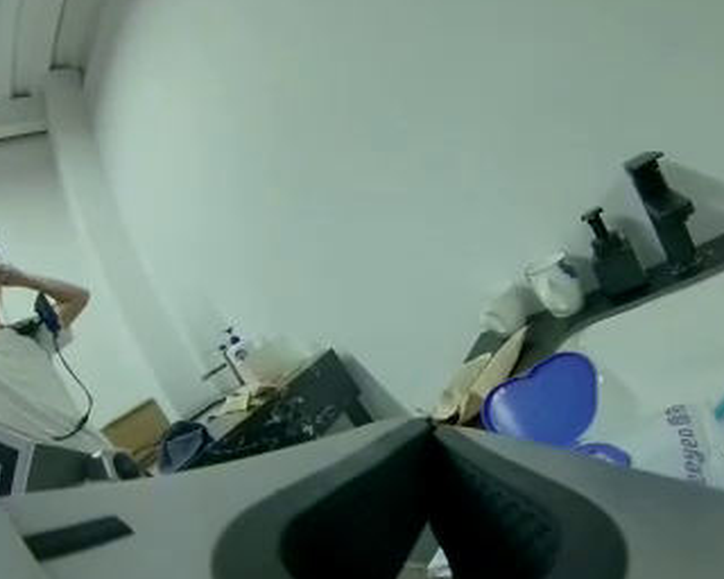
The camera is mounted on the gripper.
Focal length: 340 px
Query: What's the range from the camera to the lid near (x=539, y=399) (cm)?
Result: 26.9 cm.
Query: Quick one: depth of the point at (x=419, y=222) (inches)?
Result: Its depth is about 25.8 in.
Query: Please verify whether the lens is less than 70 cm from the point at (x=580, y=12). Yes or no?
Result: Yes
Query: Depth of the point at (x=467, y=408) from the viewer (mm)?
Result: It's 400 mm away.
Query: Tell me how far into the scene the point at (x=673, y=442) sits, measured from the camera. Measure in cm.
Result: The point at (x=673, y=442) sits about 15.7 cm away.
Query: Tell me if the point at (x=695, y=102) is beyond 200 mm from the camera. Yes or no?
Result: Yes
